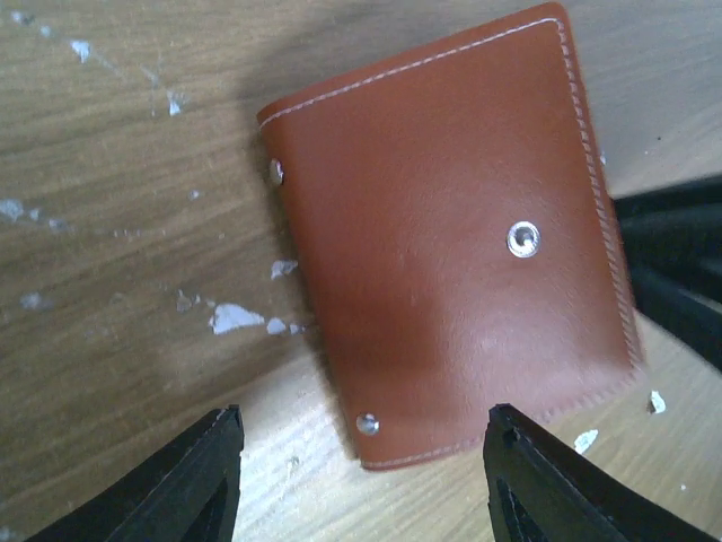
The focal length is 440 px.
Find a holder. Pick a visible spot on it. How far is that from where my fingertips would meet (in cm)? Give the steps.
Where the fingertips would meet: pixel (362, 434), depth ≈ 9.5 cm
Holder: pixel (451, 250), depth ≈ 11.3 cm
Ahead = object depth - fingertip depth = 11.3 - 9.5 = 1.8 cm
Right of the fingertips ≈ 2.3 cm
Down from the fingertips ≈ -4.1 cm
Straight-line distance = √(ahead² + right² + down²) = √(1.8² + 2.3² + (-4.1)²) = 5.0 cm
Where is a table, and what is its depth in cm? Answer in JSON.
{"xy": [112, 374], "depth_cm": 10.1}
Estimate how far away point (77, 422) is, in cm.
9.7
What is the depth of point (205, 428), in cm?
8.2
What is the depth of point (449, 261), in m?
0.11
